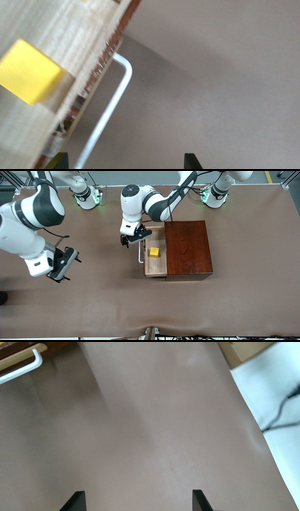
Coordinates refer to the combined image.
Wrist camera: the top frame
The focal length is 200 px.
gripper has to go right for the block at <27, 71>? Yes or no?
no
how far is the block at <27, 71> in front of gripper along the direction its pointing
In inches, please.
1.6
